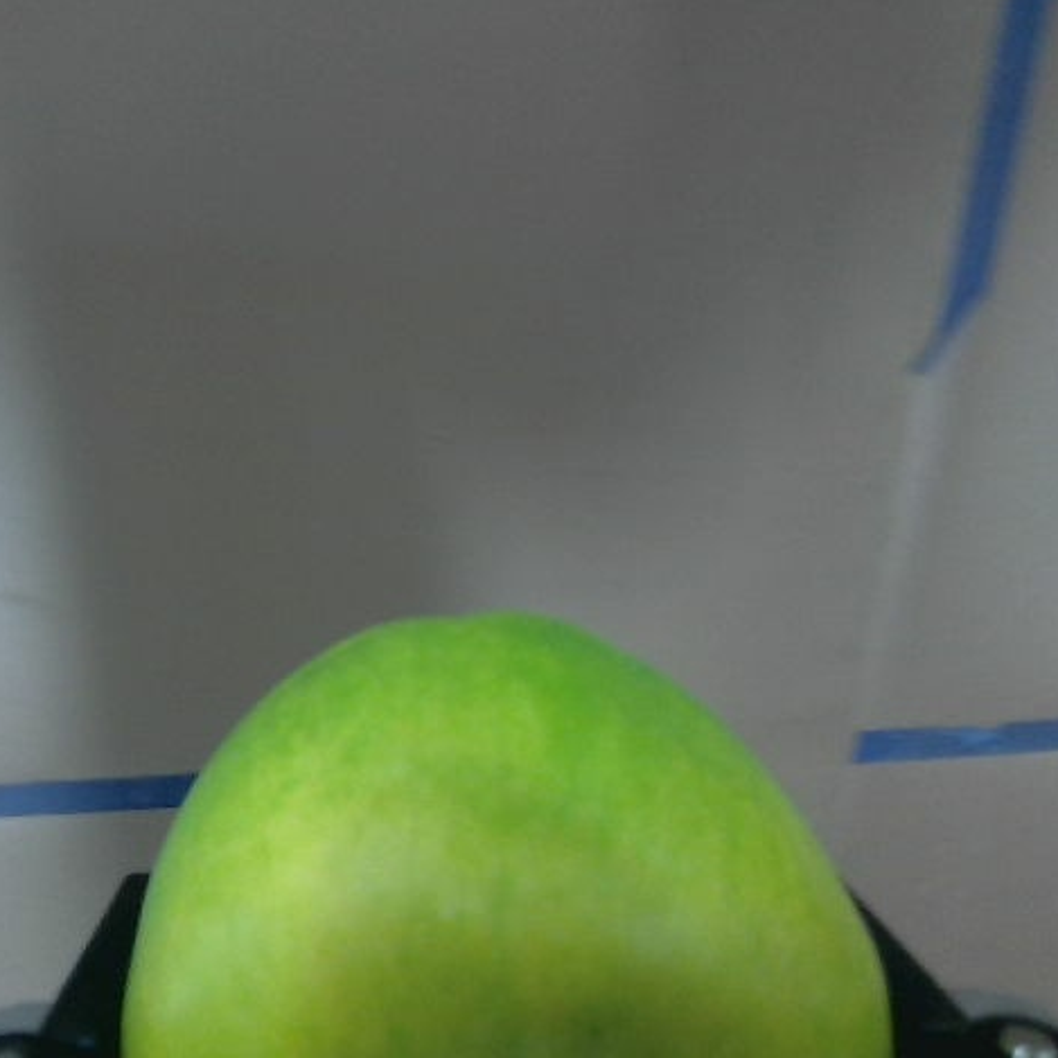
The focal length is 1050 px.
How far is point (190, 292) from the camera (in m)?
0.222
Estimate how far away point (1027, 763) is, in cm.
27.8
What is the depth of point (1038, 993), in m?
0.308
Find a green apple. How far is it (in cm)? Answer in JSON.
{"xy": [477, 842], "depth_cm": 11.4}
